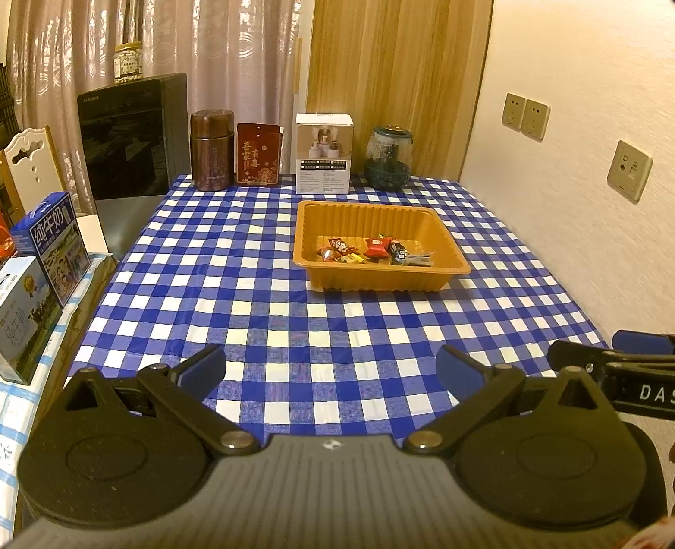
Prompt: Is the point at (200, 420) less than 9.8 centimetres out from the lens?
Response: yep

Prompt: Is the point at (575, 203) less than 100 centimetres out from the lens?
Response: yep

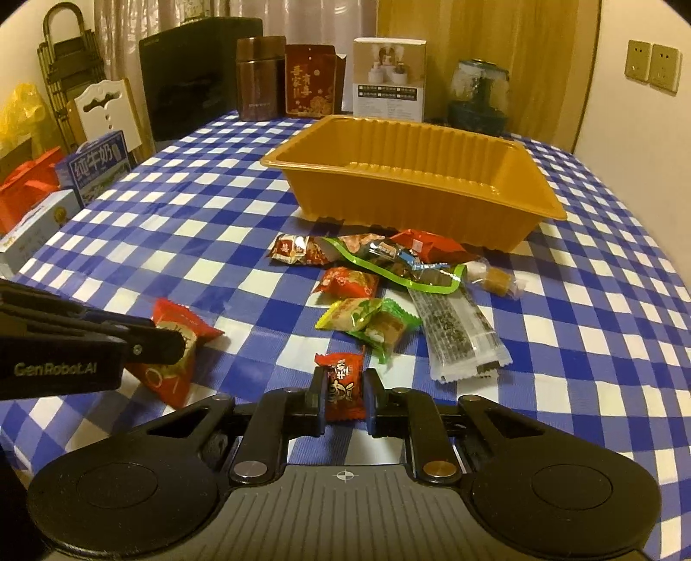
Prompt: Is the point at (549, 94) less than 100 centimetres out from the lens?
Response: yep

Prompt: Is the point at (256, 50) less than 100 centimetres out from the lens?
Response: yep

